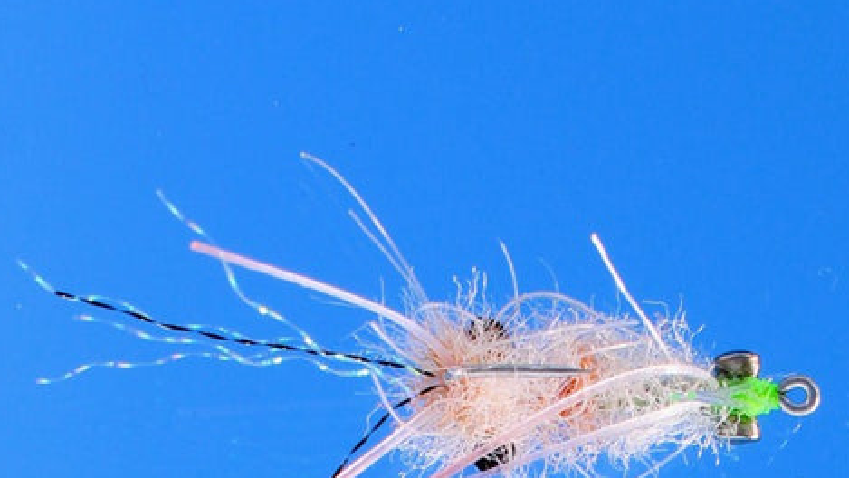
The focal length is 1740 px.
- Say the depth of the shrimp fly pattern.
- The range from the camera to the shrimp fly pattern is 5.2 in.
